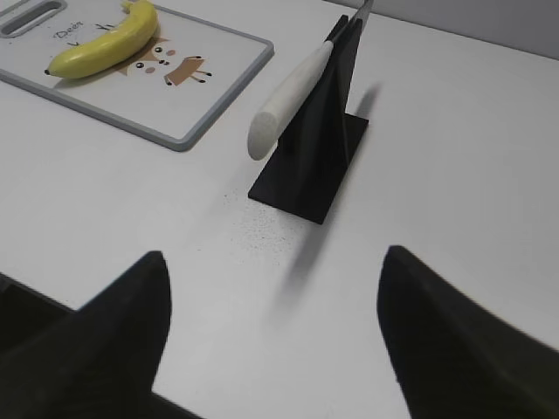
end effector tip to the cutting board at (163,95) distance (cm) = 42
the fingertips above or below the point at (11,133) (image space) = below
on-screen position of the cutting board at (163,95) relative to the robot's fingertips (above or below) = above
